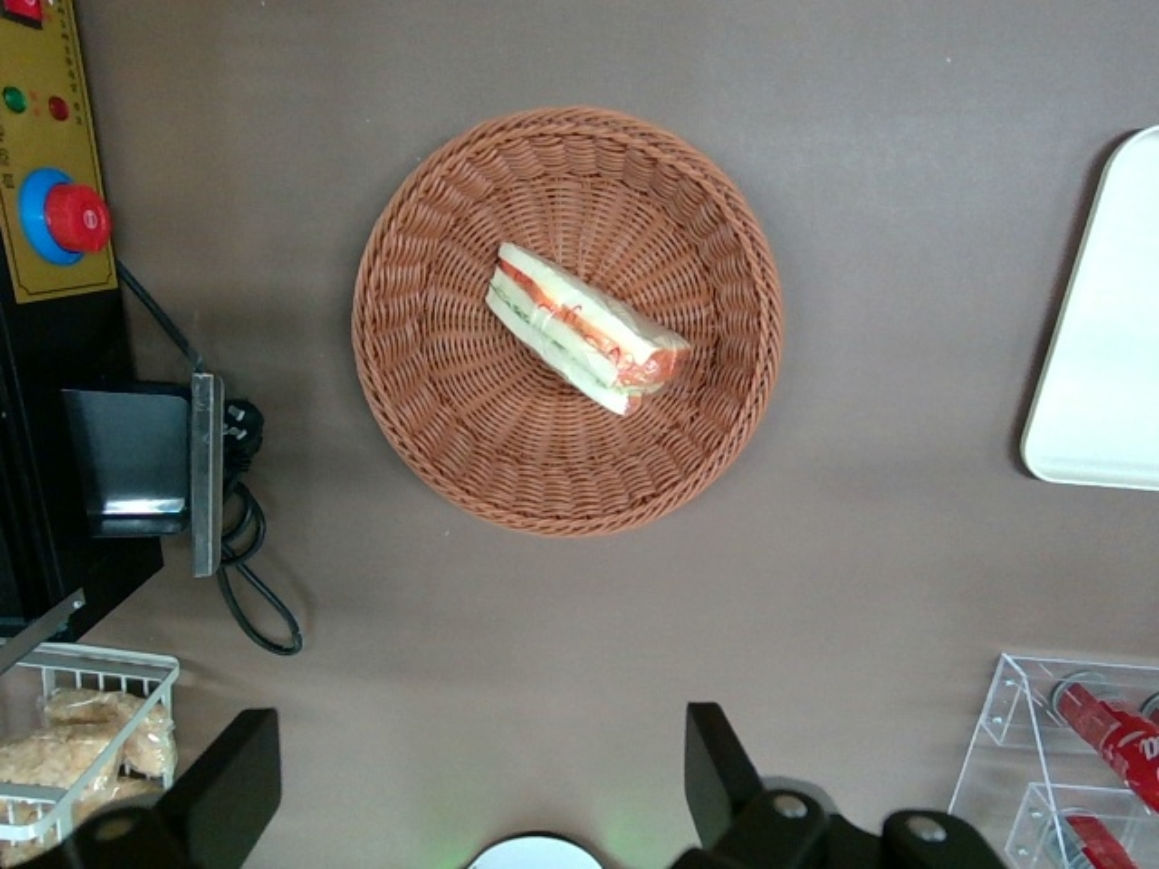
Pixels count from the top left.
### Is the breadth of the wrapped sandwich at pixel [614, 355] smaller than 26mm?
no

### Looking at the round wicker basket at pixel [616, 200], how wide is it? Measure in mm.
291mm

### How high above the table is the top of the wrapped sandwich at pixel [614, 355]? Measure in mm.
127mm

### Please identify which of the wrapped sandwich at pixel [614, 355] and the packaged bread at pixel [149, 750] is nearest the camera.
the wrapped sandwich

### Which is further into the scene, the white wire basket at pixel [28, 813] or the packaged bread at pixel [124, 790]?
the packaged bread

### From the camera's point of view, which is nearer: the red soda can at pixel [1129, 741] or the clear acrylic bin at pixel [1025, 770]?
the red soda can

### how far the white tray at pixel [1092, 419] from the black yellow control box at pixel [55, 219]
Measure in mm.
751mm

